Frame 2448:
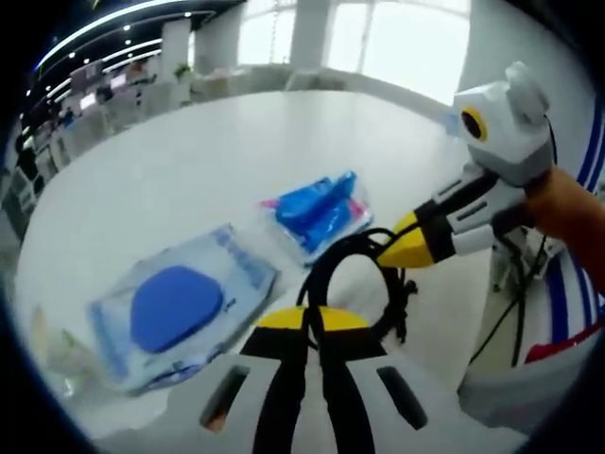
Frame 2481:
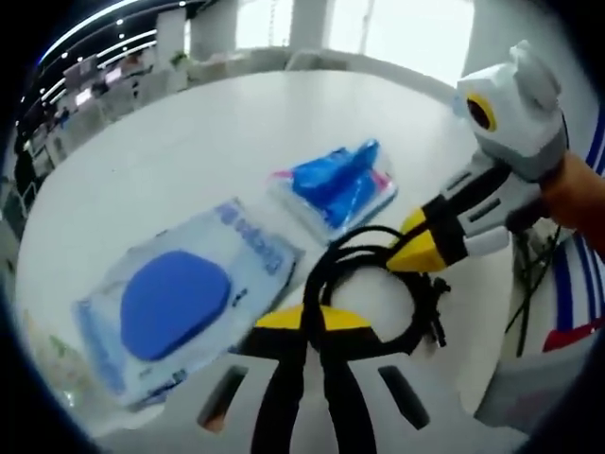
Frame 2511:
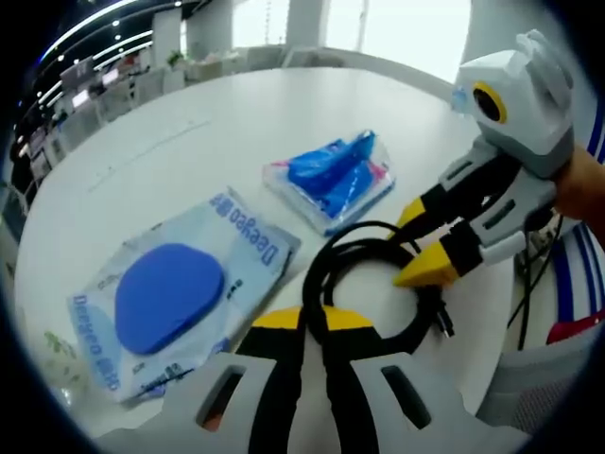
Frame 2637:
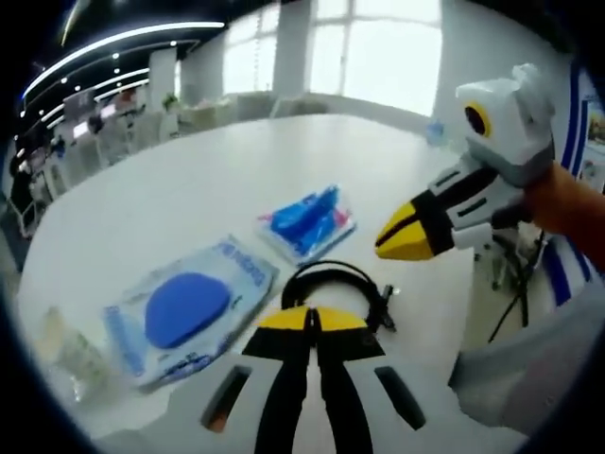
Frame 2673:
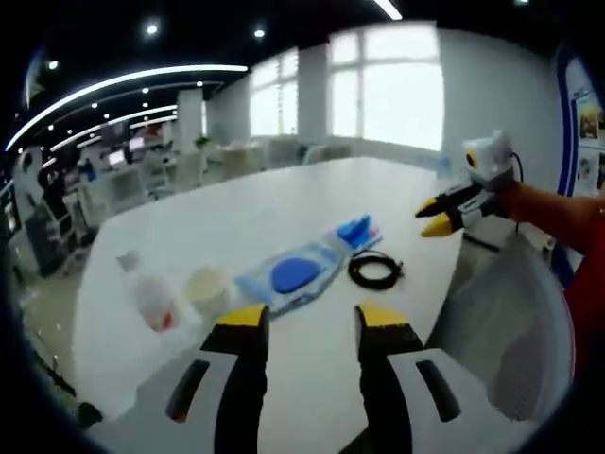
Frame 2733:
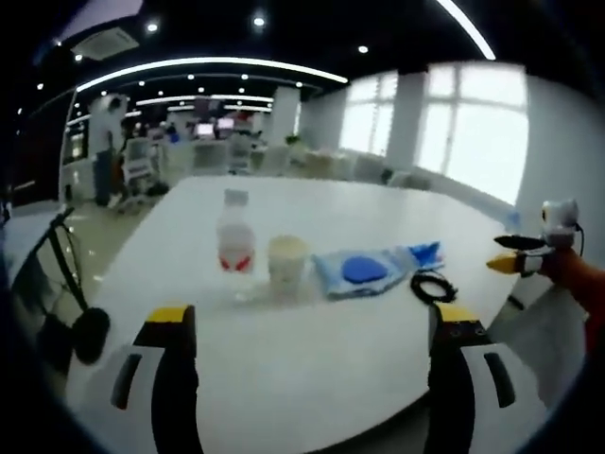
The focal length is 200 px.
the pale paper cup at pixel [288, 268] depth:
29.7cm
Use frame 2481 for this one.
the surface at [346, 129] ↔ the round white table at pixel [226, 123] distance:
23.6cm
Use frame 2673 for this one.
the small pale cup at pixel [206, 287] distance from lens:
24.8cm
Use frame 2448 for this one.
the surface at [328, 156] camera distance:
40.2cm
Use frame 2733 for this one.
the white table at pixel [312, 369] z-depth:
19.9cm
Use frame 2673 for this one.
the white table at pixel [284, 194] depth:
85.5cm
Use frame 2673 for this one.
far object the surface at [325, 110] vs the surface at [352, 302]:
the surface at [325, 110]
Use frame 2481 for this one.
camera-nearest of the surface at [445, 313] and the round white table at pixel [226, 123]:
the surface at [445, 313]
